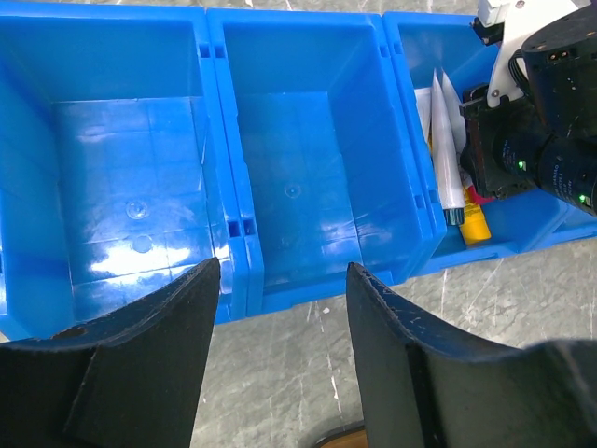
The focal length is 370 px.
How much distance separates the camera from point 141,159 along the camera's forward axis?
1.145 ft

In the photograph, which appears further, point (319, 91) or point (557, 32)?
point (319, 91)

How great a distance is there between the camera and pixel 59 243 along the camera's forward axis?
0.301m

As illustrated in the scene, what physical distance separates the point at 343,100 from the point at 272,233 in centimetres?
15.9

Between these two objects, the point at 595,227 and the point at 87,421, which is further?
the point at 595,227

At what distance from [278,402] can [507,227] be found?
1.003ft

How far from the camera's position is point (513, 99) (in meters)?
0.287

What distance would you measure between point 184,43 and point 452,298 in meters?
0.379

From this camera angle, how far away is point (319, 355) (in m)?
0.367

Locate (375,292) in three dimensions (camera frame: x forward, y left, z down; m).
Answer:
(0.107, -0.023, 0.019)

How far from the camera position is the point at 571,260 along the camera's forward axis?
1.581 feet

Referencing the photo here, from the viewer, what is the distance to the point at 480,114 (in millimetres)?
287

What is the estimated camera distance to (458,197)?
1.300ft

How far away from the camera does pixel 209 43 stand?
272 mm

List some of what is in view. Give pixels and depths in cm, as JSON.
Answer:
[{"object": "blue bins", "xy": [308, 187], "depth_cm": 39.1}]

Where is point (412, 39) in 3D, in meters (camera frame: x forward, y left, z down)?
(0.350, -0.111, -0.180)

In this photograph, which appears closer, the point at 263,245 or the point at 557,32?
the point at 557,32

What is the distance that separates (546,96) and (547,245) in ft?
0.856
